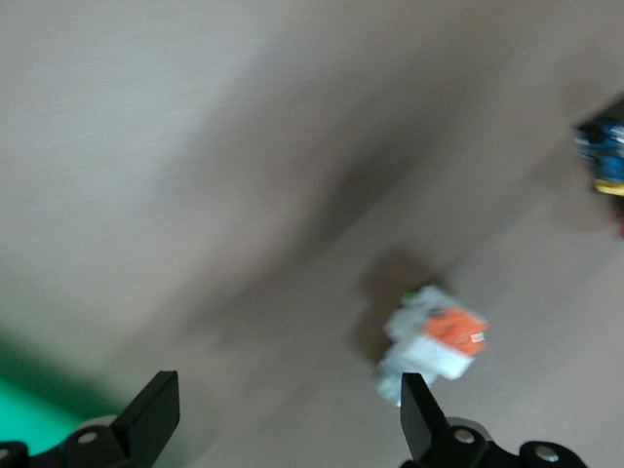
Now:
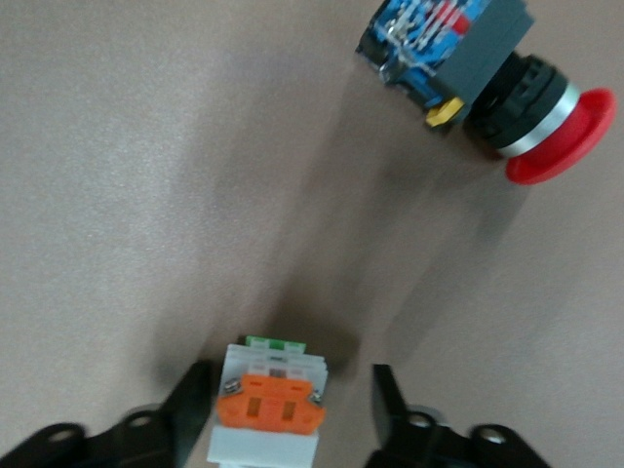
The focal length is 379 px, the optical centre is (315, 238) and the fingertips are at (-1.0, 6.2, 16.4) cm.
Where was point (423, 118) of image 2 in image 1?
[592, 182]
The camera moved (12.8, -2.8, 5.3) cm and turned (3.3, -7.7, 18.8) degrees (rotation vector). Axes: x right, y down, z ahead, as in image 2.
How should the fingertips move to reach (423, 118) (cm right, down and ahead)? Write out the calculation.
In image 1: (592, 182)
Lens distortion: small
Corrected for the turn = (592, 182) rotated by (-3.3, 7.7, -18.8) degrees = (639, 96)
Parallax in x = 639 - 423 = 216 px
Pixels from centre = 639 - 315 = 324 px
Depth = (focal length × move right - pixels from centre × move ahead) / parallax = (379 × 12.8 - 324 × 5.3) / 216 = (4851.2 - 1717.2) / 216 = 3134 / 216 = 14.5 cm
Right of the camera = (x - centre x) × depth / focal length = (423 - 315) × 14.5 / 379 = 4.1 cm
Down from the camera = (y - centre y) × depth / focal length = (118 - 238) × 14.5 / 379 = -4.6 cm
From the fingertips = (right, down, depth) - fingertips = (4.1, -4.6, 14.5) - (-1.0, 6.2, 16.4) = (5.1, -10.8, -1.9) cm
If I closed now, would that point be between the fingertips? no
